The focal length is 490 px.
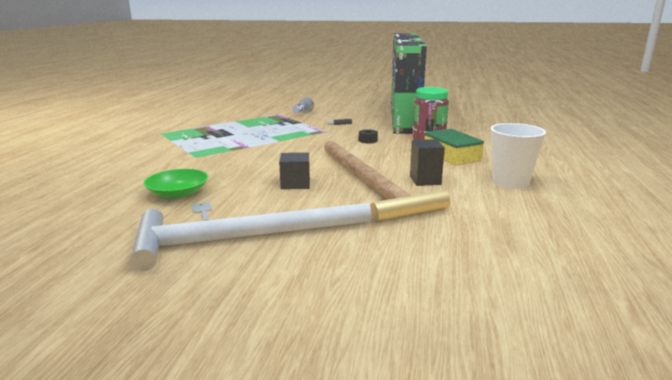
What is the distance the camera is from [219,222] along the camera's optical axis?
23.14 inches

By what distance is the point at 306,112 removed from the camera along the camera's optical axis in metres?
1.224

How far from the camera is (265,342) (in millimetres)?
423

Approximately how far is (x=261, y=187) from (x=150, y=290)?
294 millimetres

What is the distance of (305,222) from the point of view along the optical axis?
60.9 cm

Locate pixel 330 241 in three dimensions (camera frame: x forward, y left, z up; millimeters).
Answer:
(593, 6, -63)

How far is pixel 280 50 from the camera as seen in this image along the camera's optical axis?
2.564 meters

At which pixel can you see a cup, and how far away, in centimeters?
(515, 153), 72.1 centimeters

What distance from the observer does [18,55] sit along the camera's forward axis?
2.419 metres

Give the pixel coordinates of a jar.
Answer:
[429,111]

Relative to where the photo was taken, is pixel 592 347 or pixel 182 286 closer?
pixel 592 347

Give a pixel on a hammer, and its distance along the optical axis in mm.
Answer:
[234,228], 588 mm

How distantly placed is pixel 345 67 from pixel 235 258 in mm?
1524

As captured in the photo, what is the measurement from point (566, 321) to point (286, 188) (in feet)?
1.432

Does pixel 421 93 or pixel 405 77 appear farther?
pixel 405 77

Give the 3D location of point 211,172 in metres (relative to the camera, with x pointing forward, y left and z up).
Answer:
(0.825, 0.212, 0.030)

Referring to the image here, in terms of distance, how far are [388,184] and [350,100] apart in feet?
2.339

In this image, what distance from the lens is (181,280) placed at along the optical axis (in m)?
0.514

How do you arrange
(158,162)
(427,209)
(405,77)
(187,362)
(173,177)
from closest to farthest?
(187,362)
(427,209)
(173,177)
(158,162)
(405,77)

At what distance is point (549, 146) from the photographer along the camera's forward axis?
37.43 inches
